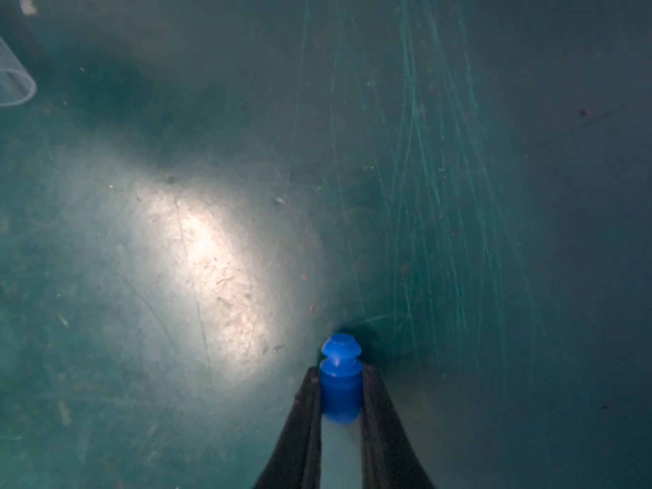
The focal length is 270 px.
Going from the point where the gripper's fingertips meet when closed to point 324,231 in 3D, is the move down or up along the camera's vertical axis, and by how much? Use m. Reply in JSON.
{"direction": "up", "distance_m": 0.050}

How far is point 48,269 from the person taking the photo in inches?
4.17

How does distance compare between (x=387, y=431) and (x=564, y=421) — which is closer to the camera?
(x=387, y=431)

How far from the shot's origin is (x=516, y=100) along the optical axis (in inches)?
3.12

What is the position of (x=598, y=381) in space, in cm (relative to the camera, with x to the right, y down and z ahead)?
(9.0, 4.2, 9.0)

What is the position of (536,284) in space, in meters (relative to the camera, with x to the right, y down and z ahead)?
(0.068, 0.012, 0.088)

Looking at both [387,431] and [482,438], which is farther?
[482,438]

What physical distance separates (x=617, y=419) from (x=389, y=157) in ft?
0.368

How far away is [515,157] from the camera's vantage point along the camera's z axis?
3.23 inches

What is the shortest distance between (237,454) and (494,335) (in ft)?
0.338

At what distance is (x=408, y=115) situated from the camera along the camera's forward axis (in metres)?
0.083

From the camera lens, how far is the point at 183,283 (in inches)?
3.96

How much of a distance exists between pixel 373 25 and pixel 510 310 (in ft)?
0.313

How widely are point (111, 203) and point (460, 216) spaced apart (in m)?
0.120

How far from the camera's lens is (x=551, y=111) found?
0.259 ft

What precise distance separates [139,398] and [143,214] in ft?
0.218

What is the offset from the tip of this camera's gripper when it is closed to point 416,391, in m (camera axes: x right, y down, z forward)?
(0.028, 0.003, 0.000)

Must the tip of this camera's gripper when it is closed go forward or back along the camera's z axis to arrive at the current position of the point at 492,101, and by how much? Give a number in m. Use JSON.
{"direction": "back", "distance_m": 0.018}

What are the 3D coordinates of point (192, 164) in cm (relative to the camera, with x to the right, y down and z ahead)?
(-4.5, -2.6, 9.3)

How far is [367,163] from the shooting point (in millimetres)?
87

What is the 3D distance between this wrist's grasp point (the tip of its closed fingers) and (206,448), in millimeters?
58

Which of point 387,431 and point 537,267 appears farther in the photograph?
point 537,267

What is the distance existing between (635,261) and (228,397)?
14.3 cm

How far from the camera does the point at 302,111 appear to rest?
8.7 cm

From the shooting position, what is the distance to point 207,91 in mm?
89
